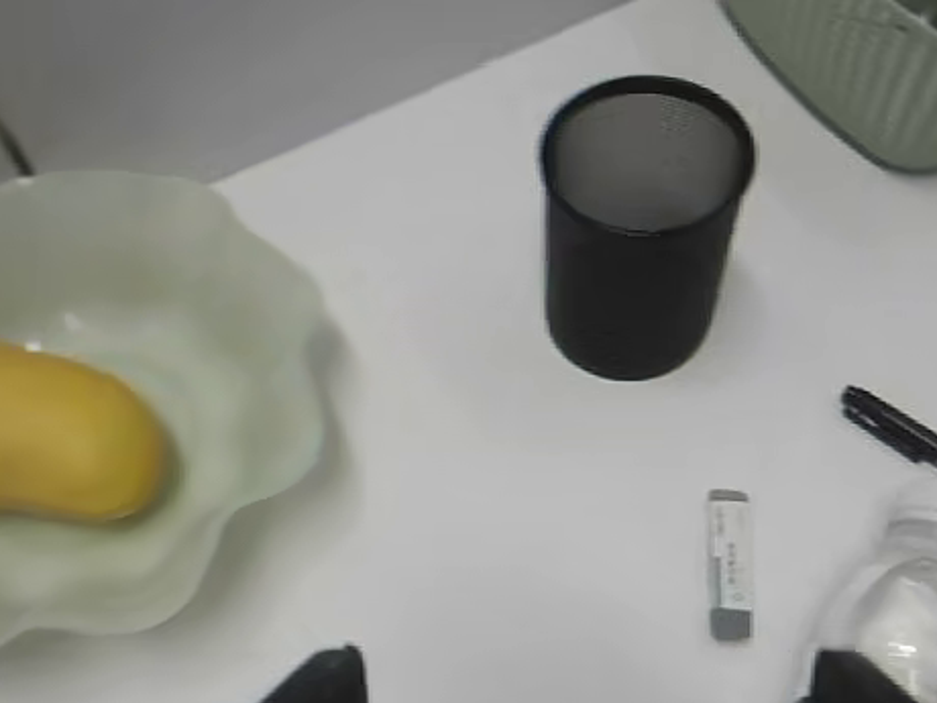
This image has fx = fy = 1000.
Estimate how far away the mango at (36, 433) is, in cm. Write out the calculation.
True size ≈ 5.9 cm
Endpoints: (27, 512), (46, 352)
Size in pixels = √((46 − 27)² + (512 − 352)²) = 161 px
Distance = focal length × true size ÷ size in pixels = 1000 × 5.9 ÷ 161 = 36.6 cm
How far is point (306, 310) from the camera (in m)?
0.394
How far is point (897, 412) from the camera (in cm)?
40.7
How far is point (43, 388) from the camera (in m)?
0.359
